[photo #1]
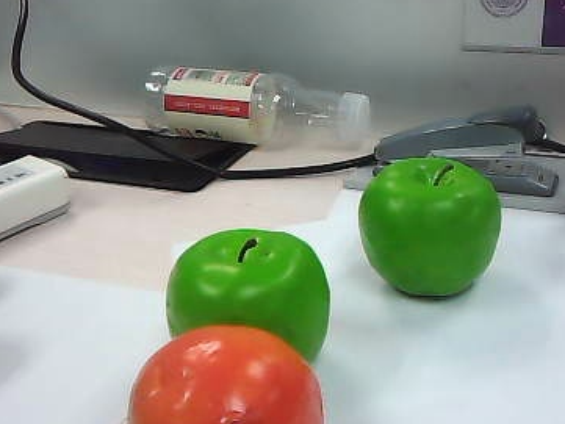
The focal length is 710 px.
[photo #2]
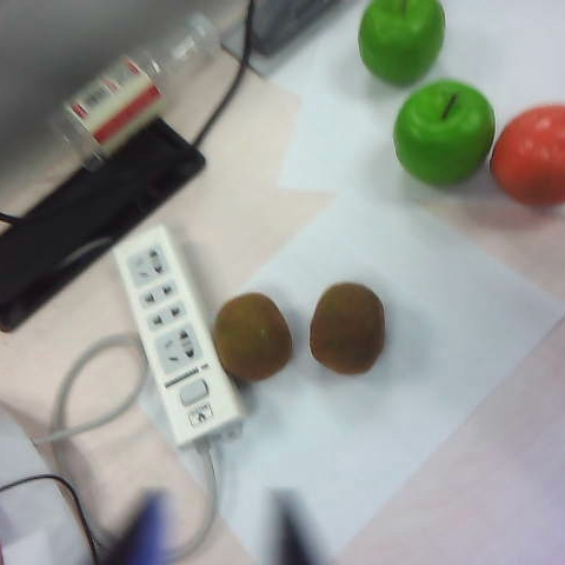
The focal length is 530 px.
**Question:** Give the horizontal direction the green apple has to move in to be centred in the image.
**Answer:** Left.

